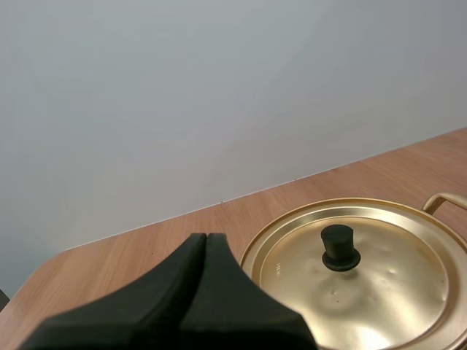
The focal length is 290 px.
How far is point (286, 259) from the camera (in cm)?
24.2
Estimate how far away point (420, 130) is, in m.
0.506
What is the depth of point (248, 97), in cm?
44.5
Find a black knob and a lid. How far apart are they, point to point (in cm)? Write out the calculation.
Black knob: at (341, 257), depth ~ 20.2 cm
Lid: at (384, 289), depth ~ 18.4 cm
Gap across the image ~ 2.8 cm
Depth gap = 20.2 - 18.4 = 1.8 cm
Straight-line distance = sqrt(gap across the image**2 + depth gap**2) = sqrt(2.8**2 + 1.8**2) = 3.3 cm
